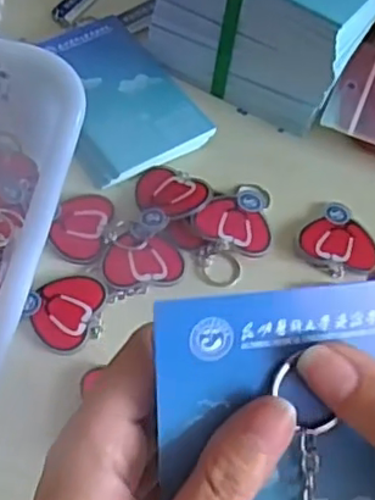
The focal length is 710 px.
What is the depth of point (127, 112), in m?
0.507
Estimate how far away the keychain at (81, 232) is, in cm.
45.9
